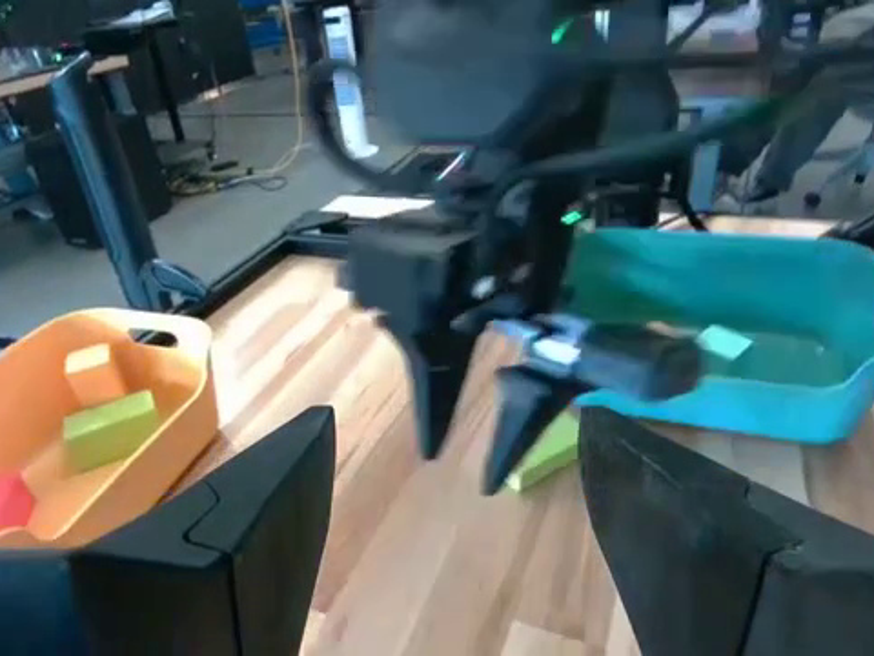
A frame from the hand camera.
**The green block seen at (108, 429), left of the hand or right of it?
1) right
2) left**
2) left

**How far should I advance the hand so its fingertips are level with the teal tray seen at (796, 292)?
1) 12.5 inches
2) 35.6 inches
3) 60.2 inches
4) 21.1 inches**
1) 12.5 inches

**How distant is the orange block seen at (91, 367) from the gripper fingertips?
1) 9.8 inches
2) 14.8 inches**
2) 14.8 inches

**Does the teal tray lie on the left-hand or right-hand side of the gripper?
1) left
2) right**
2) right

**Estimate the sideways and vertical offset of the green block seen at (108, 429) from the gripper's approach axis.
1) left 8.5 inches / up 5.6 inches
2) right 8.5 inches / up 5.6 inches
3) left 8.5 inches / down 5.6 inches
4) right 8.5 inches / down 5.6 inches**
3) left 8.5 inches / down 5.6 inches

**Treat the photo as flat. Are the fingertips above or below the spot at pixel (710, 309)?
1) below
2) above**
1) below

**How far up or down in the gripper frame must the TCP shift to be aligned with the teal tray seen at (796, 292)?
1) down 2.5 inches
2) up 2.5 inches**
1) down 2.5 inches

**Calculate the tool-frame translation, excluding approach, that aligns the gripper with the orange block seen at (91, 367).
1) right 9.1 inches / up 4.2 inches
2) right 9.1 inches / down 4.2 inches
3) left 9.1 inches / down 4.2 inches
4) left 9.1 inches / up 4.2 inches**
3) left 9.1 inches / down 4.2 inches

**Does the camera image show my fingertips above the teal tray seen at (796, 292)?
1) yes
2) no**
2) no

